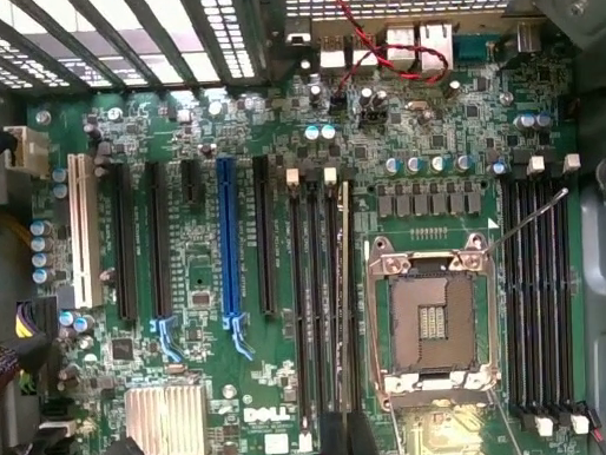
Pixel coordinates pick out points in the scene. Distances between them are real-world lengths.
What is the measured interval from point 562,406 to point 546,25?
214mm

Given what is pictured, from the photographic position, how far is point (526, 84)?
0.28 meters

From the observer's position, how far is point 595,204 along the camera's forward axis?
265 mm

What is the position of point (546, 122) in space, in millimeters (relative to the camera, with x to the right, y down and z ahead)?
(139, -60, 266)

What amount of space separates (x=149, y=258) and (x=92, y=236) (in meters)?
0.03

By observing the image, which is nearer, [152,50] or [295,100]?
[152,50]

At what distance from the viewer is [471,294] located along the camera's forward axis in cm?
26.9

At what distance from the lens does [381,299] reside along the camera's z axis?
0.883ft

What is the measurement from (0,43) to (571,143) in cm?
30.0

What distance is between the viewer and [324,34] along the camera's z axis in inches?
10.07

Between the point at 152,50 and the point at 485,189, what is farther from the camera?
the point at 485,189

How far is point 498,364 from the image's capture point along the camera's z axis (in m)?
0.27

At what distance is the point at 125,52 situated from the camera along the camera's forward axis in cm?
22.5

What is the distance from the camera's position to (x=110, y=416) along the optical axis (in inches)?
10.52

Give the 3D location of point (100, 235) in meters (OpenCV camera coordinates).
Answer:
(-0.117, 0.005, 0.270)

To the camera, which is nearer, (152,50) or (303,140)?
(152,50)

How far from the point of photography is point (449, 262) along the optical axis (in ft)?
0.89

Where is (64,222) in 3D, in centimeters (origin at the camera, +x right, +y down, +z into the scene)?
(-13.8, -0.3, 27.0)

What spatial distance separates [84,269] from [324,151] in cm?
15.1

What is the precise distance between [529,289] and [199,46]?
0.22 meters

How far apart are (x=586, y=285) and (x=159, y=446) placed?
0.873ft
